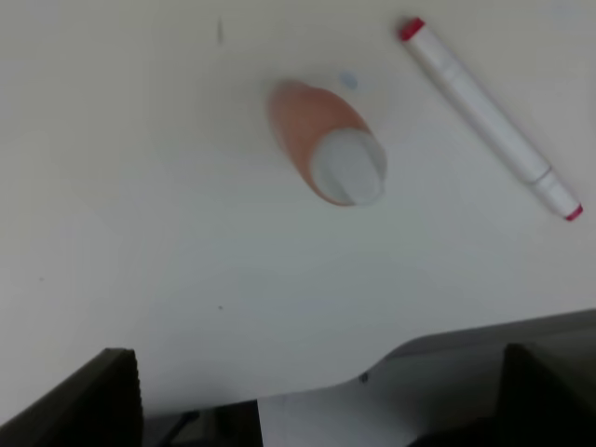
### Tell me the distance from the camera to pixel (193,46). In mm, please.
Pixel (193,46) has a depth from the camera of 254 millimeters.

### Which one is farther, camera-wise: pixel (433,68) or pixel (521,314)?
Between pixel (521,314) and pixel (433,68), the one that lies farther from the camera is pixel (521,314).

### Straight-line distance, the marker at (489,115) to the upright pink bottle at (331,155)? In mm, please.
The vector from the marker at (489,115) to the upright pink bottle at (331,155) has a length of 80 millimeters.

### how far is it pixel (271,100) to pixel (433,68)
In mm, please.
The segment joining pixel (271,100) and pixel (433,68) has a length of 78 millimeters.

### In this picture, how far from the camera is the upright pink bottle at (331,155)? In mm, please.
The distance from the camera to the upright pink bottle at (331,155) comes out to 263 millimeters.

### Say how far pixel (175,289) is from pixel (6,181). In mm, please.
The distance of pixel (175,289) from pixel (6,181) is about 89 millimeters.

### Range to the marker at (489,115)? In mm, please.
Seen from the camera, the marker at (489,115) lies at a depth of 275 millimeters.

